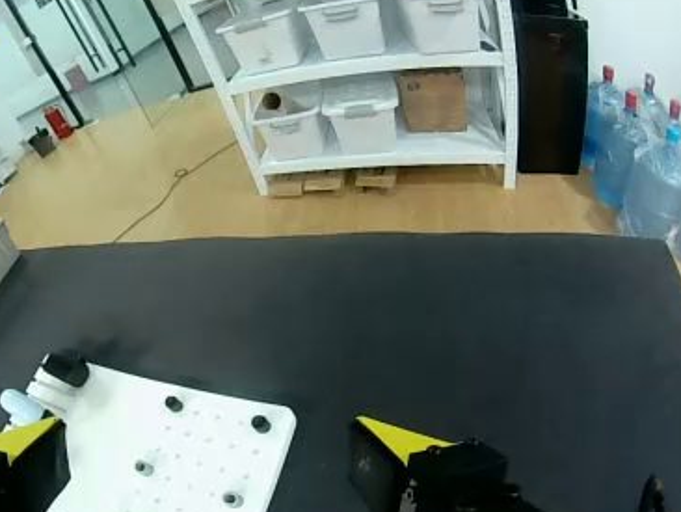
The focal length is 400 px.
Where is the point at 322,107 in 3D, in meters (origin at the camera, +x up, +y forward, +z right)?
(0.596, 1.513, -0.044)

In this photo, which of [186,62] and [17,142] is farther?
[17,142]

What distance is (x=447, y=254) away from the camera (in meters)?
0.368

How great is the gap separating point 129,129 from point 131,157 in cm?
65.0

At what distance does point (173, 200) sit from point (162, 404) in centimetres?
189.2

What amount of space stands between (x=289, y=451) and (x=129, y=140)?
3.199 meters

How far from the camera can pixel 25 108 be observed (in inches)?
131.78

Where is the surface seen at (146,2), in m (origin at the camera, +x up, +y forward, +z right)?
(2.271, 2.605, -1.473)

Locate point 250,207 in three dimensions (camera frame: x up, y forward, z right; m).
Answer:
(0.227, 1.788, -0.412)

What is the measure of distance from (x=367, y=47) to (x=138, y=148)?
82.23 inches

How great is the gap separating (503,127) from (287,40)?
3.256ft

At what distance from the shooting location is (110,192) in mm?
2213

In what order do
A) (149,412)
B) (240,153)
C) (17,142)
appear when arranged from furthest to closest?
1. (17,142)
2. (240,153)
3. (149,412)

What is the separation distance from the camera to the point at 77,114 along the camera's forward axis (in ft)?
11.332

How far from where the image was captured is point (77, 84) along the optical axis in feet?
10.615

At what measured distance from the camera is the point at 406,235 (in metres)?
0.394

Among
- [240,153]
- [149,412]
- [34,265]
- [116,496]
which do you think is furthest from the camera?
[240,153]

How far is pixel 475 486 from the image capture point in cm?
6.6

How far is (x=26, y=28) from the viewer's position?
2648mm

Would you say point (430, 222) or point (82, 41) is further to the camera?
point (82, 41)

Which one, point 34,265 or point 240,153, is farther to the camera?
point 240,153

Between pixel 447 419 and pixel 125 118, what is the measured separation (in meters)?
3.954

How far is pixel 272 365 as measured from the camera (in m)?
0.311
